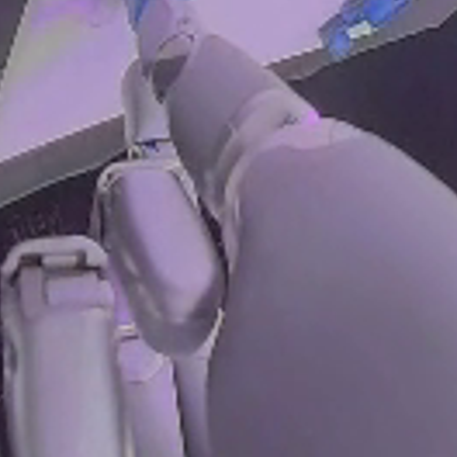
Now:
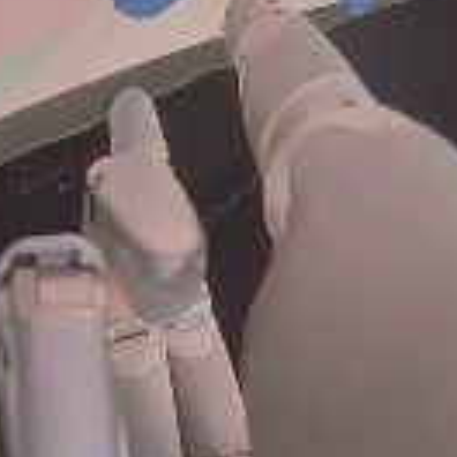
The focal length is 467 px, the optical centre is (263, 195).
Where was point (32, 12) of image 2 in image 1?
[83, 51]
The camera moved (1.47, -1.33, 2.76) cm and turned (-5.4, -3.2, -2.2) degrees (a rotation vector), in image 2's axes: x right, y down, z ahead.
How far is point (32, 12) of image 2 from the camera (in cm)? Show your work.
In image 1: (83, 51)
Lens distortion: too large to triangulate
Depth by eye ~ 11.9 cm
